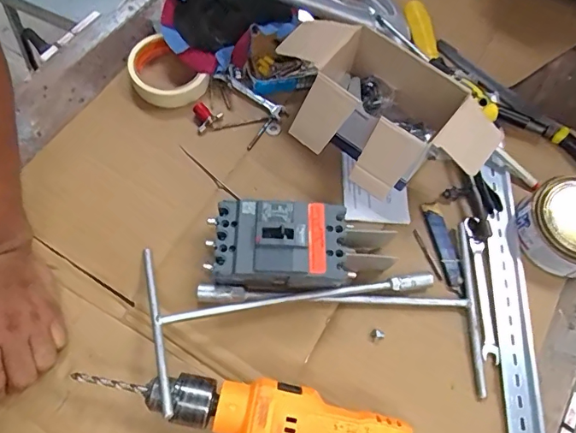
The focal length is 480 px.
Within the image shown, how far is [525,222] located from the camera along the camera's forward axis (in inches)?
20.84

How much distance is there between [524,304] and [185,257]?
1.189ft

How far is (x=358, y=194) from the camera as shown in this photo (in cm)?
54.2

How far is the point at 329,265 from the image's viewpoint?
0.458 metres

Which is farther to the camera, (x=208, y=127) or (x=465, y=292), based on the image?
(x=208, y=127)

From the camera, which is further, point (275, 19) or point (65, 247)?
point (275, 19)

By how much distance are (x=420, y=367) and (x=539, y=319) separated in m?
0.151

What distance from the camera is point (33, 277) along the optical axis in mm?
453

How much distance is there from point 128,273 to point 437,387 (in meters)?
0.330

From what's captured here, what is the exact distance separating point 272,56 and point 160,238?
10.77 inches

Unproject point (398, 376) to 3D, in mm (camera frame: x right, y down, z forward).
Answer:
(108, 156, 466)

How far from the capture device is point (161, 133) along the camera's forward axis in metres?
0.565

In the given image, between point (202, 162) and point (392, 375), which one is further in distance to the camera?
point (202, 162)

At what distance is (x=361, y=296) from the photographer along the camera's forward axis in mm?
489

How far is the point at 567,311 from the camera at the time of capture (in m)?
0.527

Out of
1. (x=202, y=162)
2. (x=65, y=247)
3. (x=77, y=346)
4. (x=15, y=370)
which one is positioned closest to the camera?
(x=15, y=370)

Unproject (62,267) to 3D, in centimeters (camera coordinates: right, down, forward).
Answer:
(-23.2, 5.2, 49.4)

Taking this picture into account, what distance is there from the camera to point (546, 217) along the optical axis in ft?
1.663

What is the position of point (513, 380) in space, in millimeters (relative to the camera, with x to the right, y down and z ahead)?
(225, 163, 477)

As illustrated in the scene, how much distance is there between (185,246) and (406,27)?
1.342ft

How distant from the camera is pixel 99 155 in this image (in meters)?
0.549

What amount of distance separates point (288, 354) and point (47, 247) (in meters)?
0.274

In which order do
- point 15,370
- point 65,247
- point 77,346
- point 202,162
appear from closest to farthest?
point 15,370
point 77,346
point 65,247
point 202,162
